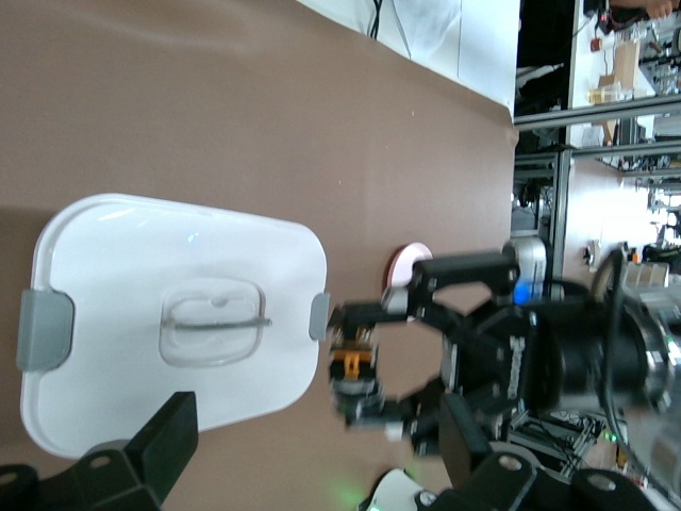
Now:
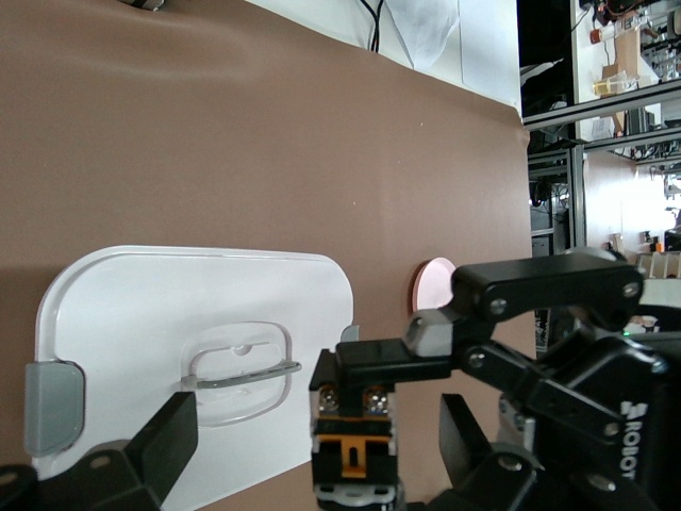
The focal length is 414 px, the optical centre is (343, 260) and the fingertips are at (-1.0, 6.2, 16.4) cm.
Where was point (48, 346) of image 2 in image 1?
[43, 277]
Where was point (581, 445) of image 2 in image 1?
[486, 365]
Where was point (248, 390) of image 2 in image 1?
[221, 339]
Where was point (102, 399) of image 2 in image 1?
[89, 329]
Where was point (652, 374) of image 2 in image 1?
[529, 325]
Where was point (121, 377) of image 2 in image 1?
[107, 312]
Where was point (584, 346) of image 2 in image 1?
[491, 307]
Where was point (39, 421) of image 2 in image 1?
[32, 340]
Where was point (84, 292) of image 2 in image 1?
[78, 233]
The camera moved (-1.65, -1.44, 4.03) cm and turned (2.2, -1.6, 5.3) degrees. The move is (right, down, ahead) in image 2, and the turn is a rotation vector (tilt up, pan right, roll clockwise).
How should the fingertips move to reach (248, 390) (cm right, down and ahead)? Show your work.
Same point in image 1: (221, 339)
Lens distortion: small
With the camera's turn undone = (221, 339) rotated by (-2.2, 1.6, -5.3) degrees = (241, 365)
Parallax in y = 365 - 390 = -25 px
Pixels from centre = 365 - 260 = 105 px
Depth = (focal length * move down - pixels from centre * move ahead) / parallax = (414 * (-1.44) - 105 * 4.03) / (-25) = (-596.16 - 423.15) / (-25) = -1019.31 / (-25) = 40.8 cm
Right of the camera ~ -9.5 cm
Down from the camera ~ 12.9 cm
Offset = (right, down, depth) - fingertips = (-9.5, 12.9, 40.8) - (-1.0, 6.2, 16.4) = (-8.5, 6.7, 24.4) cm
If I closed now, would that point be between the fingertips? no
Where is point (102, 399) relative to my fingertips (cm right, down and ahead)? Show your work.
Same point in image 1: (89, 329)
Lens distortion: small
With the camera's turn undone = (89, 329) rotated by (-2.2, 1.6, -5.3) degrees = (111, 367)
Parallax in y = 367 - 399 = -32 px
Pixels from centre = 367 - 260 = 107 px
Depth = (focal length * move down - pixels from centre * move ahead) / parallax = (414 * (-1.44) - 107 * 4.03) / (-32) = (-596.16 - 431.21) / (-32) = -1027.37 / (-32) = 32.1 cm
Right of the camera ~ -18.9 cm
Down from the camera ~ 11.0 cm
Offset = (right, down, depth) - fingertips = (-18.9, 11.0, 32.1) - (-1.0, 6.2, 16.4) = (-17.9, 4.8, 15.7) cm
If I closed now, would that point be between the fingertips? no
